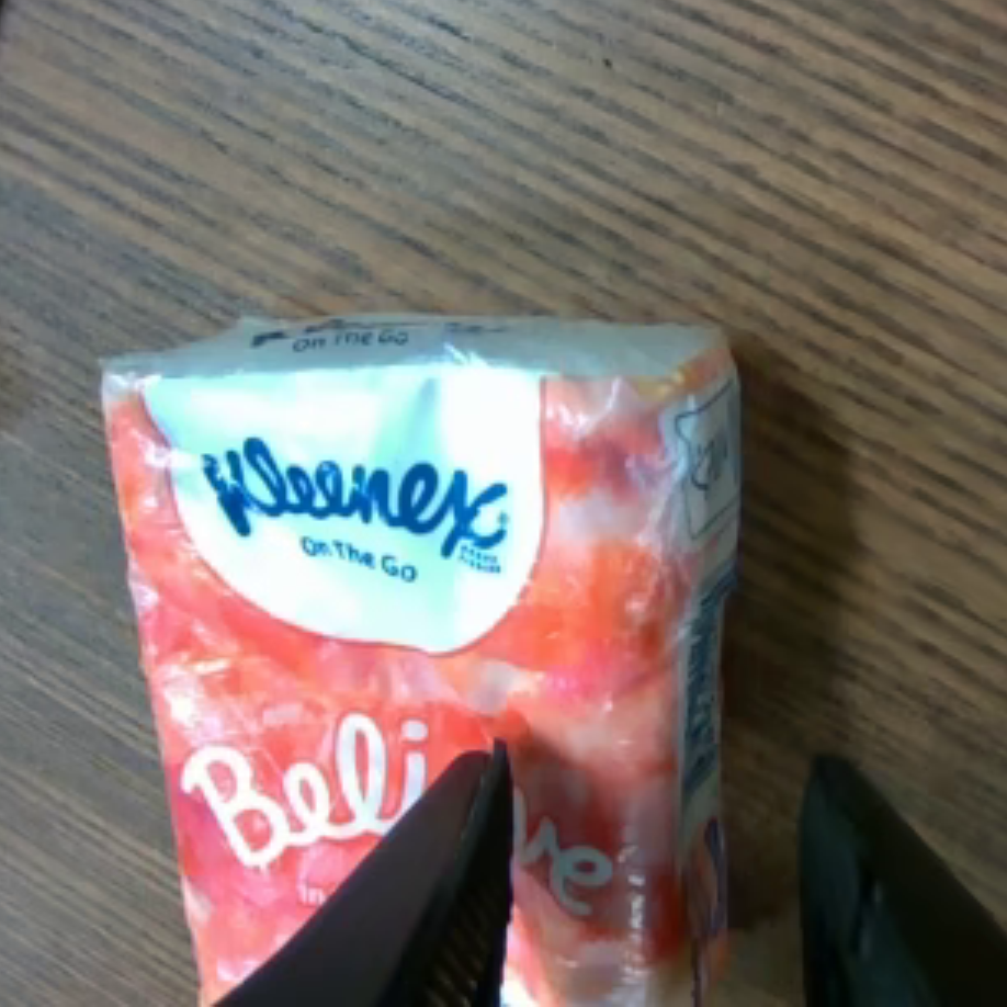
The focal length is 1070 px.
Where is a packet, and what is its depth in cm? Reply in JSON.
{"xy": [426, 495], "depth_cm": 8.8}
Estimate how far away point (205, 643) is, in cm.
10.0
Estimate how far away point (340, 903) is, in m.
0.07
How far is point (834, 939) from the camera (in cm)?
7.9
